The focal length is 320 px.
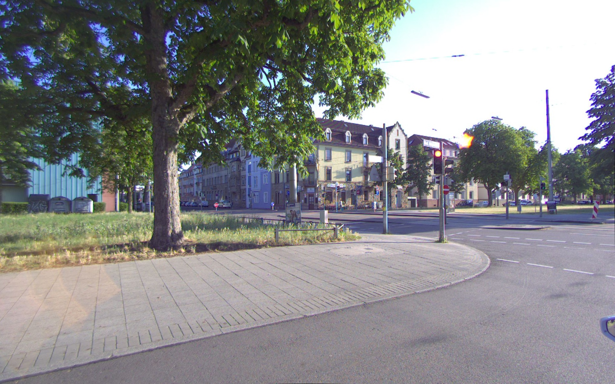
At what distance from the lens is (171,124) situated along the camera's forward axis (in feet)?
25.3

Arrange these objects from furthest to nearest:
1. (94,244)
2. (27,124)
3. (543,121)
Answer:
(543,121) → (27,124) → (94,244)

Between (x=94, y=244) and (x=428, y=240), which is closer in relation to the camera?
(x=94, y=244)

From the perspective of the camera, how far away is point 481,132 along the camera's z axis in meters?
61.3

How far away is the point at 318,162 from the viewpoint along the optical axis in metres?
55.9

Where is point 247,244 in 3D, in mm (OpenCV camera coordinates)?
(-1650, 1286, 8354)

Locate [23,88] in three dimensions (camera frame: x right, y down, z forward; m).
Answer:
(-7.19, -2.56, 7.93)

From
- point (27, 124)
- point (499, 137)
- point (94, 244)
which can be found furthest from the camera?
point (499, 137)

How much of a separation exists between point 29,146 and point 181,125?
1010 inches

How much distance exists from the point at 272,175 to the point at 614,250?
58597 mm

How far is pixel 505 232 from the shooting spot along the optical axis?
43.3 ft

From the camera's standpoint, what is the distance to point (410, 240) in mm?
10443

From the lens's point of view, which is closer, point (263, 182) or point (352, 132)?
point (352, 132)

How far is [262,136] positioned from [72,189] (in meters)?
37.4

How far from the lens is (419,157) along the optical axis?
48.7 m

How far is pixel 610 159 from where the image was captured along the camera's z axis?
93.9 feet

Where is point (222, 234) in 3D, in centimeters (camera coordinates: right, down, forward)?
(-267, 118, 968)

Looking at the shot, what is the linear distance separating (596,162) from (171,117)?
38.9 meters

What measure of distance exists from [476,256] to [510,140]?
5783 centimetres

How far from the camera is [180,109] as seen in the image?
796cm

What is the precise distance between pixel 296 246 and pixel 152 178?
3.97 metres

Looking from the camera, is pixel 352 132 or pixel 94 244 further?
pixel 352 132

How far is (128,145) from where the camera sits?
12173mm
